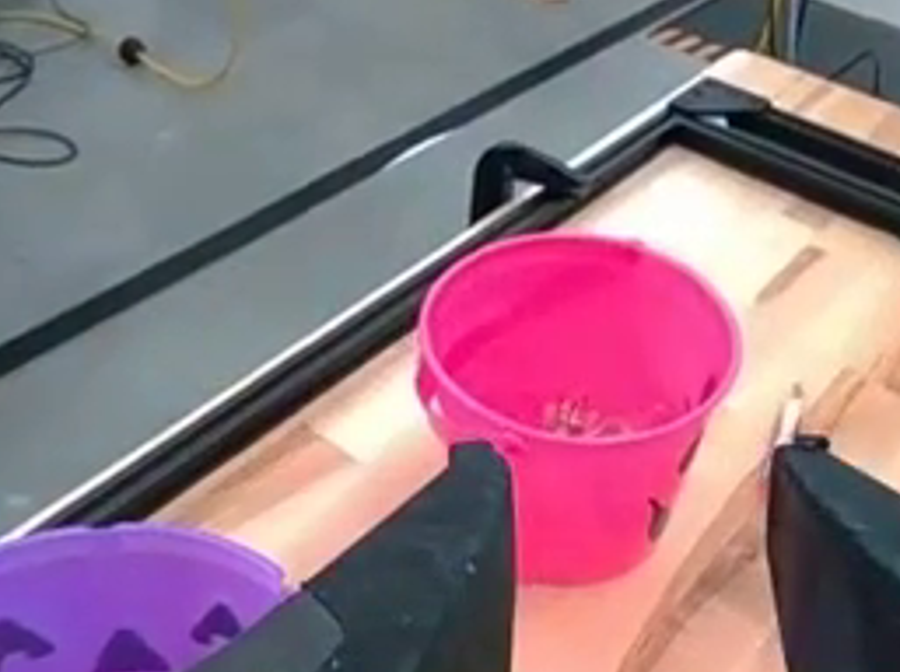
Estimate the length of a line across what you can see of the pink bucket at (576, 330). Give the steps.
Physical span ≈ 15.3 cm
Opposite edges: (508, 238), (666, 515)
Apparent span = sqrt((666 - 508)^2 + (515 - 238)^2) = 319 px
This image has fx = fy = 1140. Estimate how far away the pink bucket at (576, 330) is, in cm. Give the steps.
Distance = focal length * physical span / apparent span = 1140 * 15.3 / 319 = 54.7 cm
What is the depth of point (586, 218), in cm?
78.7
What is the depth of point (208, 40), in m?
2.823
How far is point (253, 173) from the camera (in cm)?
236.3
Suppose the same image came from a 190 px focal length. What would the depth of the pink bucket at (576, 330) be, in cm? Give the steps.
Distance = focal length * physical span / apparent span = 190 * 15.3 / 319 = 9.1 cm
